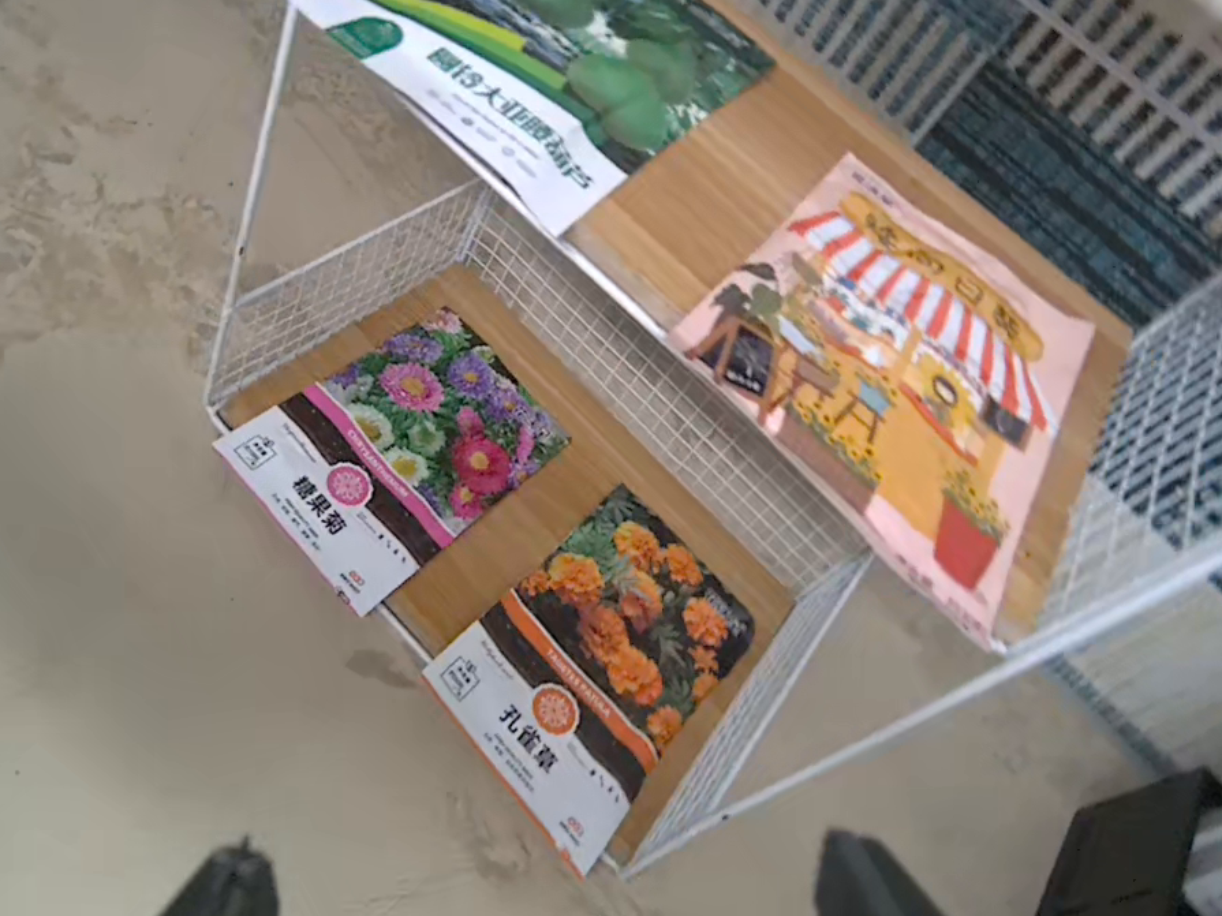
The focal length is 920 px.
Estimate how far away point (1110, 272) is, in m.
0.54
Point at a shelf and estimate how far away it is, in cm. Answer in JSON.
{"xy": [725, 184], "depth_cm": 33.6}
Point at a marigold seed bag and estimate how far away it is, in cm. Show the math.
Position in the image: (597, 673)
Edge pixels: (518, 585), (670, 749)
Size in pixels = sqrt((670 - 518)^2 + (749 - 585)^2) = 224 px
True size ≈ 10.9 cm
Distance = focal length * true size / size in pixels = 920 * 10.9 / 224 = 44.8 cm
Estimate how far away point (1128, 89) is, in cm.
49.5
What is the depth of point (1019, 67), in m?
0.52
